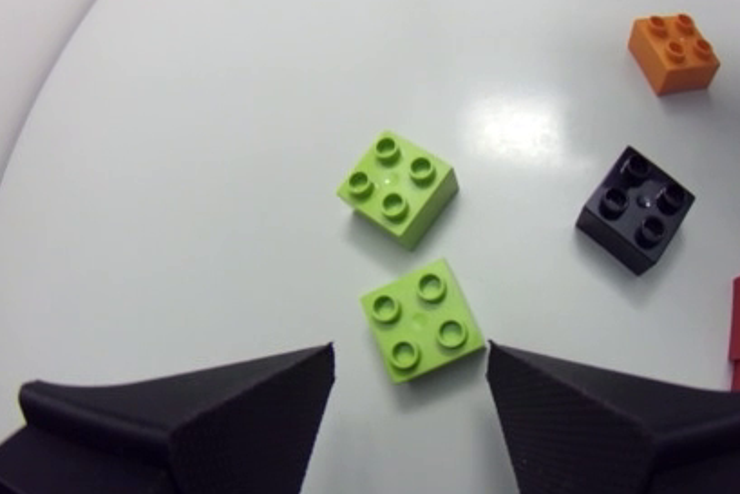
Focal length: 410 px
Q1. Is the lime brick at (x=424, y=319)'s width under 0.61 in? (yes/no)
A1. No

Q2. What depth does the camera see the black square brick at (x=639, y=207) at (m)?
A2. 0.123 m

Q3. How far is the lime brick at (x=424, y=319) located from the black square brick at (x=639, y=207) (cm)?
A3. 8.2 cm

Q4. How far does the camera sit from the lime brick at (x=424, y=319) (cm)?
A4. 12.8 cm

